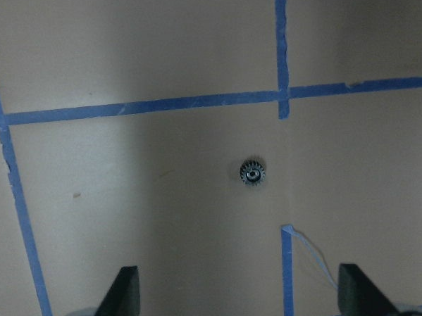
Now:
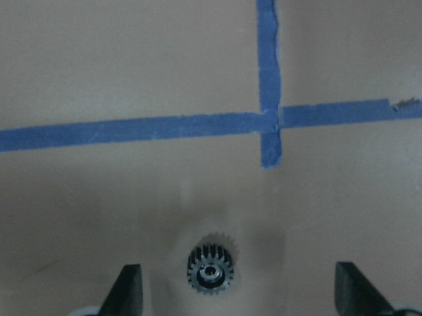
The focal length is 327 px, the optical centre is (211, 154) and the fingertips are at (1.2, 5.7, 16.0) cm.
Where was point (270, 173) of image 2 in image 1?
[283, 122]
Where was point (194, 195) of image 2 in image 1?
[244, 134]
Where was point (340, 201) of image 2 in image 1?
[320, 137]
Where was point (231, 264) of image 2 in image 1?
[264, 169]
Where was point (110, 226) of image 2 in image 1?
[199, 151]
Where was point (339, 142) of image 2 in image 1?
[319, 105]
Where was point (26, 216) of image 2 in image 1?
[157, 146]
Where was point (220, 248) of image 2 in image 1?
[257, 162]
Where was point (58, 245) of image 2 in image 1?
[172, 162]
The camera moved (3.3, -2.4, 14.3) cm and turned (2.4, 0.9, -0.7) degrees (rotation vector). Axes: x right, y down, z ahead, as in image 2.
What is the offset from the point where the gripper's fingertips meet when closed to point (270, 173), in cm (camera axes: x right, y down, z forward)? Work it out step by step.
Match in image 1: (283, 122)
Lens distortion: small
Corrected for the turn = (283, 122) rotated by (-2.4, -0.9, 0.7) degrees = (278, 137)
Parallax in y = 137 - 173 = -36 px
Pixels from centre = 137 - 154 = -17 px
Depth = (focal length * move down - pixels from centre * move ahead) / parallax = (327 * (-2.4) - (-17) * 14.3) / (-36) = (-784.8 - (-243.1)) / (-36) = -541.7 / (-36) = 15.0 cm
Right of the camera = (x - centre x) * depth / focal length = (270 - 211) * 15.0 / 327 = 2.7 cm
Down from the camera = (y - centre y) * depth / focal length = (173 - 154) * 15.0 / 327 = 0.9 cm
From the fingertips = (right, down, depth) - fingertips = (2.7, 0.9, 15.0) - (1.2, 5.7, 16.0) = (1.5, -4.8, -1.0) cm
Is that point where the fingertips would close? no
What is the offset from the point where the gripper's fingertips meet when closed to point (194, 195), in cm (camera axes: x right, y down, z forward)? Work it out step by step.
Match in image 1: (244, 134)
Lens distortion: small
Corrected for the turn = (244, 134) rotated by (-2.4, -0.9, 0.7) degrees = (239, 148)
Parallax in y = 148 - 195 = -47 px
Pixels from centre = 148 - 154 = -6 px
Depth = (focal length * move down - pixels from centre * move ahead) / parallax = (327 * (-2.4) - (-6) * 14.3) / (-47) = (-784.8 - (-85.8)) / (-47) = -699 / (-47) = 14.9 cm
Right of the camera = (x - centre x) * depth / focal length = (194 - 211) * 14.9 / 327 = -0.8 cm
Down from the camera = (y - centre y) * depth / focal length = (195 - 154) * 14.9 / 327 = 1.9 cm
From the fingertips = (right, down, depth) - fingertips = (-0.8, 1.9, 14.9) - (1.2, 5.7, 16.0) = (-2.0, -3.8, -1.1) cm
Is that point where the fingertips would close? no
